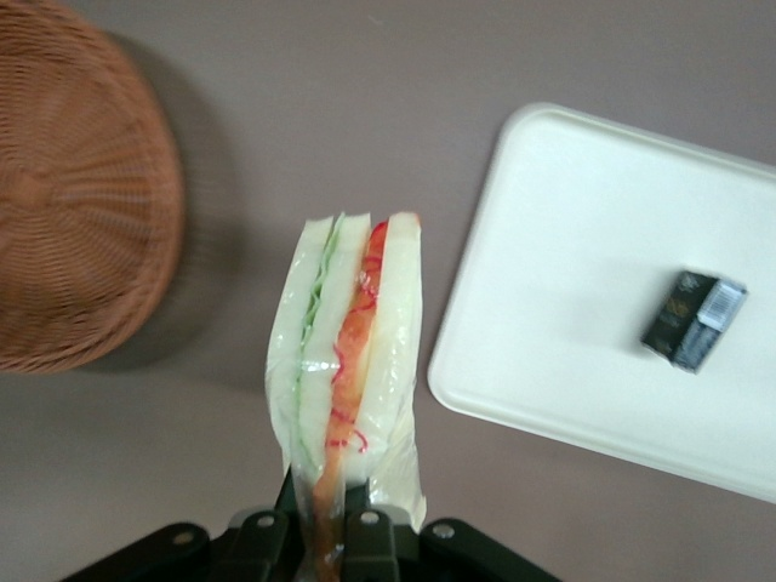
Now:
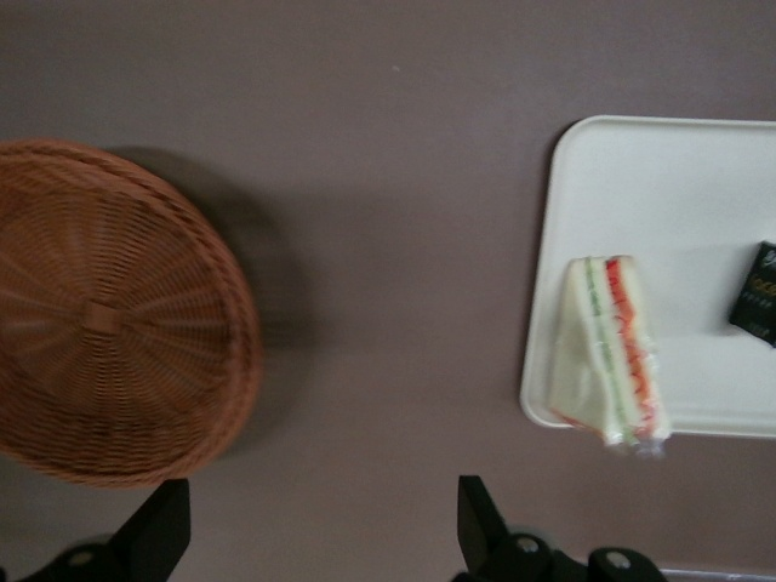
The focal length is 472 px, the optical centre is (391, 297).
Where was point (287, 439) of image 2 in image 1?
[186, 367]
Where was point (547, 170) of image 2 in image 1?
[494, 150]
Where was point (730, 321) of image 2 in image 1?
[642, 340]
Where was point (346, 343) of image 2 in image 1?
[267, 278]
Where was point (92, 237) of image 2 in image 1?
[41, 106]
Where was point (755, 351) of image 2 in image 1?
[660, 373]
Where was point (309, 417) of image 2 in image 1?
[214, 349]
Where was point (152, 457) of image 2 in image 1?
[37, 345]
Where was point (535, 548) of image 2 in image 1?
on the gripper
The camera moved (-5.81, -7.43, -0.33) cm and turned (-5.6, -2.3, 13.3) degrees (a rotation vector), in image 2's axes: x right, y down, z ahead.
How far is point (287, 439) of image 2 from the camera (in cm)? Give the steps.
Same point in image 1: (186, 367)
Lens distortion: small
Corrected for the turn = (186, 367) rotated by (5.6, 2.3, -13.3) degrees = (226, 362)
Shift in y = 362 - 439 = -77 px
Pixels from centre = 362 - 297 = 65 px
Depth = (focal length * move down - pixels from centre * move ahead) / shift = (472 * (-7.43) - 65 * (-0.33)) / (-77) = (-3506.96 - (-21.45)) / (-77) = -3485.51 / (-77) = 45.3 cm
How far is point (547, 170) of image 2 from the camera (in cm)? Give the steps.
Same point in image 1: (494, 150)
Lens distortion: small
Corrected for the turn = (494, 150) rotated by (5.6, 2.3, -13.3) degrees = (474, 73)
Shift in y = 73 - 170 = -97 px
Pixels from centre = 73 - 297 = -224 px
Depth = (focal length * move down - pixels from centre * move ahead) / shift = (472 * (-7.43) - (-224) * (-0.33)) / (-97) = (-3506.96 - 73.92) / (-97) = -3580.88 / (-97) = 36.9 cm
